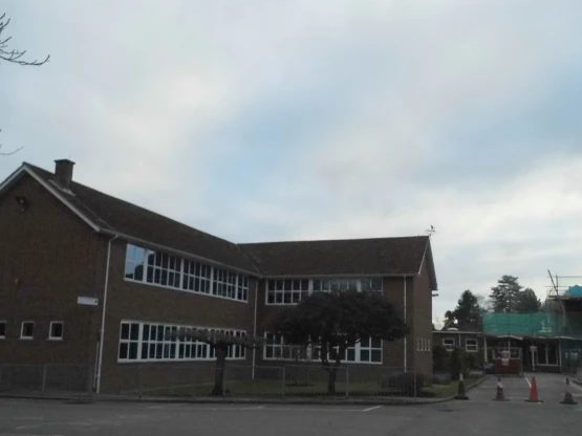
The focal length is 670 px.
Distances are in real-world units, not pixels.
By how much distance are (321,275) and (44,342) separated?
17.6 metres

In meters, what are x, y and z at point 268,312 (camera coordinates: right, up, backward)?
(-1.37, -5.91, -41.36)

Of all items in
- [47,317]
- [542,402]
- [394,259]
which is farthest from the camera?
[394,259]

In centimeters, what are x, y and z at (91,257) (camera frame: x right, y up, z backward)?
(-804, -159, -2698)

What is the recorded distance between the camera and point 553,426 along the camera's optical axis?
1582 cm

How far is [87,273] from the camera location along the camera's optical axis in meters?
26.9

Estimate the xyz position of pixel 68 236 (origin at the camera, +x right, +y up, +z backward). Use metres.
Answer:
(-9.22, -0.77, -27.77)

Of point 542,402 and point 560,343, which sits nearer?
point 542,402

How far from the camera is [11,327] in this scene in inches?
1111

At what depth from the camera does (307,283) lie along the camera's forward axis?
134 ft

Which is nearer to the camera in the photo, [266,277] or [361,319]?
[361,319]

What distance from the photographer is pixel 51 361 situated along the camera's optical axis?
2696 cm

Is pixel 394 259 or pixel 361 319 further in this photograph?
pixel 394 259

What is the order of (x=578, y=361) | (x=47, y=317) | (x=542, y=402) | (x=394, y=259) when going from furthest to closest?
(x=578, y=361)
(x=394, y=259)
(x=47, y=317)
(x=542, y=402)

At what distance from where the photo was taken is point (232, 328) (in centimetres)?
3785

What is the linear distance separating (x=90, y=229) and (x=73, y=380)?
6082mm

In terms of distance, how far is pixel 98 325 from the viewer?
26.4m

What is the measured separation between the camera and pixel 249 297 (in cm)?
4063

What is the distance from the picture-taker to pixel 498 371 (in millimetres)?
52612

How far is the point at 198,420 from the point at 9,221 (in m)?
17.4

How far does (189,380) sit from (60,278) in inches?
318

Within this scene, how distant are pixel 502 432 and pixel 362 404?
374 inches

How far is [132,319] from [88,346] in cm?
265
